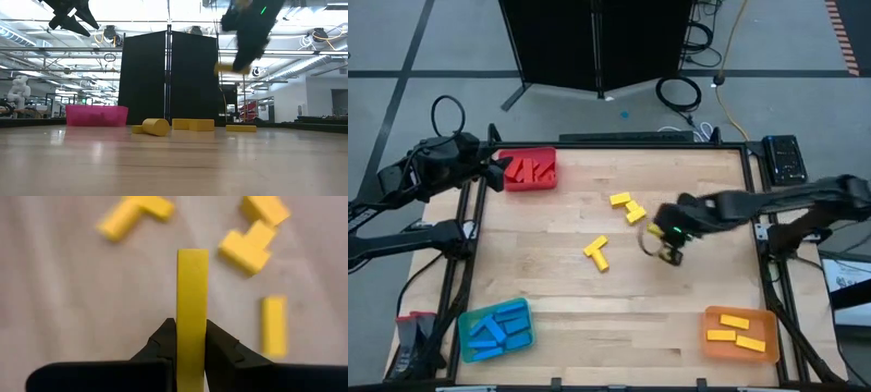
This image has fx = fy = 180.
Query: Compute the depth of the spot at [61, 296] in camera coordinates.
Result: 24.7 cm.
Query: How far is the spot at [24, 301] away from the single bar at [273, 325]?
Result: 34.2 cm.
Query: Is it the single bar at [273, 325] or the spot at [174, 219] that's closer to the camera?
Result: The single bar at [273, 325].
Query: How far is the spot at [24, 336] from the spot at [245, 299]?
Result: 31.0 cm.
